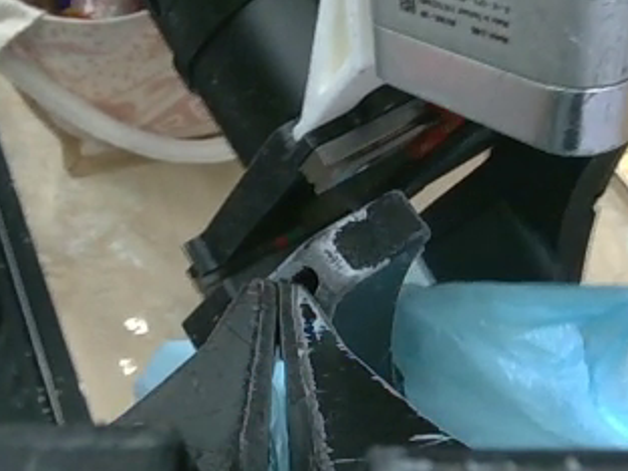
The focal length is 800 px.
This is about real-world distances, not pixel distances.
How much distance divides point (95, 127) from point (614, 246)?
1.032 feet

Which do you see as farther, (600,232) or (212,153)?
(600,232)

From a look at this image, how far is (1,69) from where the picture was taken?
1.076ft

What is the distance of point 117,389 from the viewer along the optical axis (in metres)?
0.492

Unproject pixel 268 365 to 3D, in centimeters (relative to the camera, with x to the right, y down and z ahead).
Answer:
(-0.6, 1.7, 10.2)

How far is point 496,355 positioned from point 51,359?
0.399 m

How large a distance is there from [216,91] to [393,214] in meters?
0.061

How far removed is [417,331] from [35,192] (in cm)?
44.6

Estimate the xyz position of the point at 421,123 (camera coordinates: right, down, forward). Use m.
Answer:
(0.022, -0.023, 0.163)

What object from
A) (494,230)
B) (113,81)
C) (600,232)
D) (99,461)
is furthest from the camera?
(600,232)

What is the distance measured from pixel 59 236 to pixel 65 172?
5.1cm

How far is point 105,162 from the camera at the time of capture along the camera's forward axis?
1.833ft

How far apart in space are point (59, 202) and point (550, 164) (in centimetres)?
43.6

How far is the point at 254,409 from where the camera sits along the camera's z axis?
0.285 ft

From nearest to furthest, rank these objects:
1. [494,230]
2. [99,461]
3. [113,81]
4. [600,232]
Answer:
[99,461] < [494,230] < [113,81] < [600,232]

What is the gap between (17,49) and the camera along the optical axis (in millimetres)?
329

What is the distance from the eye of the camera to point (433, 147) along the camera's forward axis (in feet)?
0.561

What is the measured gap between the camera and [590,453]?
0.114 feet

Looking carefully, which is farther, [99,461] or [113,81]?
[113,81]

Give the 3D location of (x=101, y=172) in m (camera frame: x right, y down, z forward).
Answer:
(-0.152, -0.045, 0.558)

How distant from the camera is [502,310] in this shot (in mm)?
169

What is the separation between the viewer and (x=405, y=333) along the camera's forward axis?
177 mm

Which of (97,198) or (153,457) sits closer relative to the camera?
(153,457)
